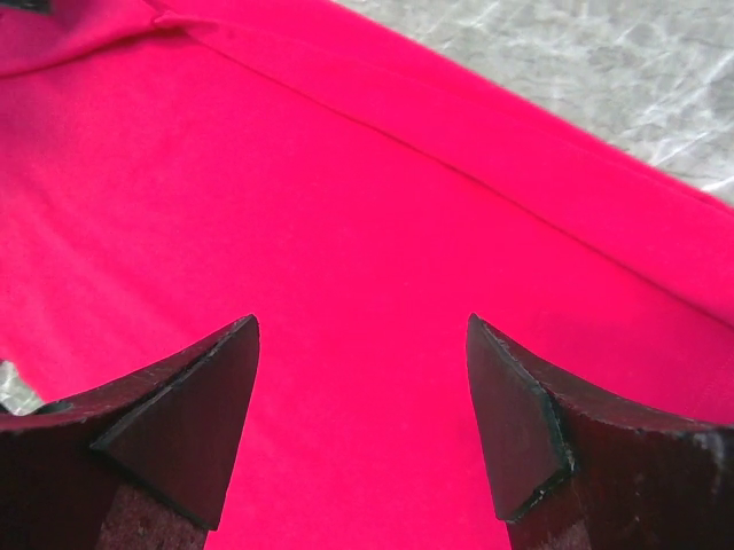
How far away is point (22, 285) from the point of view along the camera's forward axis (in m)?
0.36

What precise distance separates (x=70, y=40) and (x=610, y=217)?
1.352ft

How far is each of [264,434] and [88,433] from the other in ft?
0.79

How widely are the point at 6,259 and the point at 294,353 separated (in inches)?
10.63

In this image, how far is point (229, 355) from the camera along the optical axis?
12.1cm

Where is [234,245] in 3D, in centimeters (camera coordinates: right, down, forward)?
(-9.5, -1.8, 30.2)

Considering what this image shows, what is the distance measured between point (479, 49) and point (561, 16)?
46 mm

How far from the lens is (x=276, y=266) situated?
29.2 centimetres

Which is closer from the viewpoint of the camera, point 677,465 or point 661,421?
point 677,465

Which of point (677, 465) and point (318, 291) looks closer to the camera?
point (677, 465)

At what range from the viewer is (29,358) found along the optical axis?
0.36 meters

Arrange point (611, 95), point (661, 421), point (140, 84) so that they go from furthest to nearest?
point (140, 84), point (611, 95), point (661, 421)

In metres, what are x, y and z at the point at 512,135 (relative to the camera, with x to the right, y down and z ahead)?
(0.075, -0.076, 0.249)

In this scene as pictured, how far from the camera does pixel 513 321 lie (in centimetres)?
24.7

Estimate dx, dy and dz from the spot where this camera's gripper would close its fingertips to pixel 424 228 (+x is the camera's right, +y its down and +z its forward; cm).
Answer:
(3.4, -4.4, 11.5)

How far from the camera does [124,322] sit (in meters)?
0.33

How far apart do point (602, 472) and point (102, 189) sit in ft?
1.24

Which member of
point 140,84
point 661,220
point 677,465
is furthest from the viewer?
point 140,84

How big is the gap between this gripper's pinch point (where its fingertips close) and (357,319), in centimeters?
12.5

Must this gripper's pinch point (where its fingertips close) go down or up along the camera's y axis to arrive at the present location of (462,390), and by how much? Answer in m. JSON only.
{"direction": "down", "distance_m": 0.048}

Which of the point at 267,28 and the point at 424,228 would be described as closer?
the point at 424,228

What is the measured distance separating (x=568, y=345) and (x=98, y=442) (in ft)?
0.73

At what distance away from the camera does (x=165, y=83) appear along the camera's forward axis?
1.068 feet

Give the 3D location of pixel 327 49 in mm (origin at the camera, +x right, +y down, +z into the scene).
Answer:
(-31, -143, 288)

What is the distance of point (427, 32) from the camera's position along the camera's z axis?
0.27 m

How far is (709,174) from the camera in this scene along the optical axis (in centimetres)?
22.5

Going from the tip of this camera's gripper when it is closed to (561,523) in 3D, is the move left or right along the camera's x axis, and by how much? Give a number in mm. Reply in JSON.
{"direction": "right", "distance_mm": 36}
